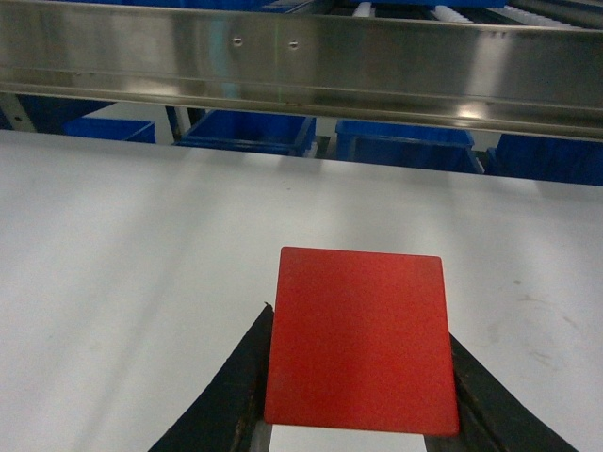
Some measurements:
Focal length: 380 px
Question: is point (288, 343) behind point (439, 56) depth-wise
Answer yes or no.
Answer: no

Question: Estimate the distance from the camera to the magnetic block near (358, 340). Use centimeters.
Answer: 7.4

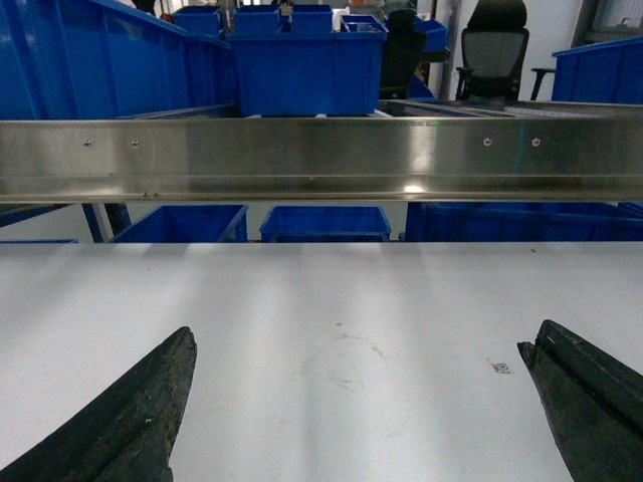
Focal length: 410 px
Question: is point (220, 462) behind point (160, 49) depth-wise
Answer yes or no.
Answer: no

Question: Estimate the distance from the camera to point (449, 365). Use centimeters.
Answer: 37.6

